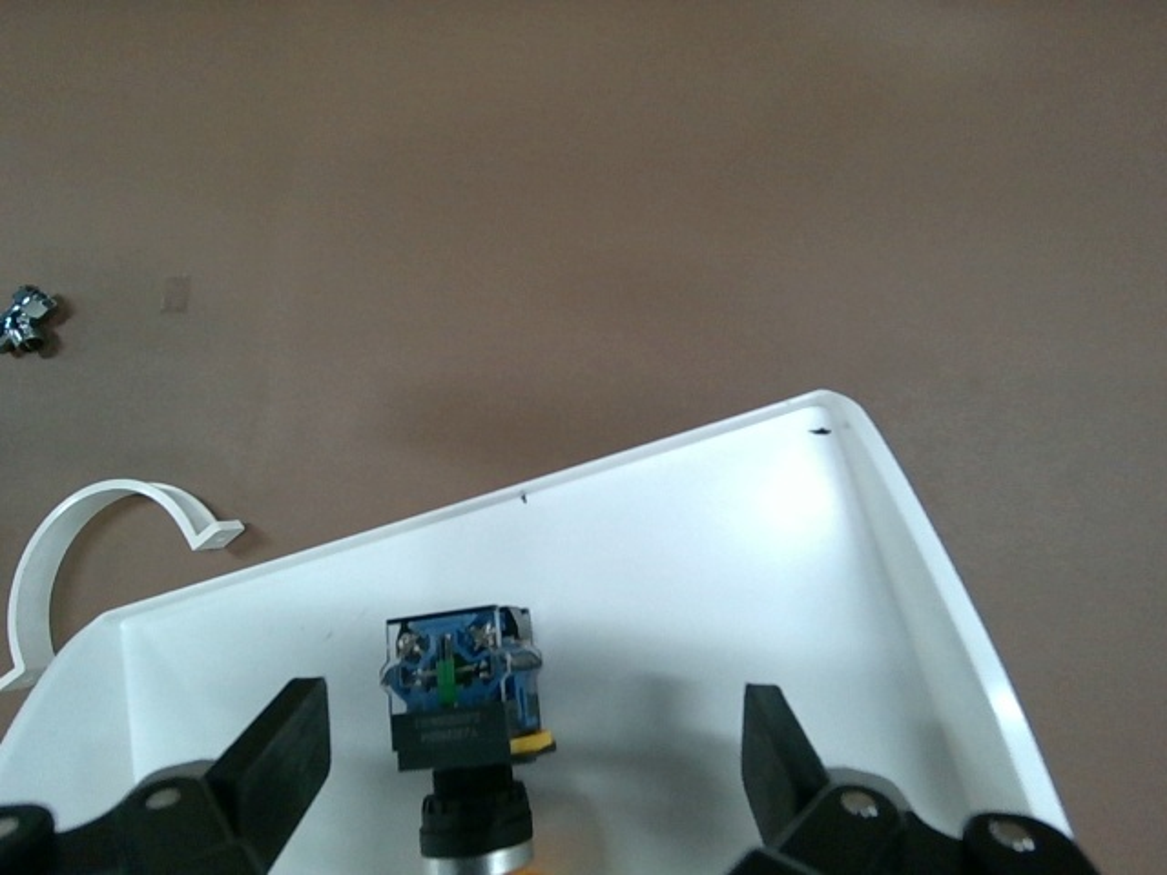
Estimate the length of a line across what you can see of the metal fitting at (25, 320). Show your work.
Actual size ≈ 5.1 cm
Edges: (17, 349), (36, 287)
Size in the image = sqrt((36 - 17)^2 + (349 - 287)^2) = 65 px
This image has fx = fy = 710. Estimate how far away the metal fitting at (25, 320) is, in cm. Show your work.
Depth = focal length * actual size / size in the image = 710 * 5.1 / 65 = 55.7 cm
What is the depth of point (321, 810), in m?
0.220
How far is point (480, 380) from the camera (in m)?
0.459
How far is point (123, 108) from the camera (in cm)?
57.4
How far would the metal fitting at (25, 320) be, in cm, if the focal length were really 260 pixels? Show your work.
Depth = focal length * actual size / size in the image = 260 * 5.1 / 65 = 20.4 cm
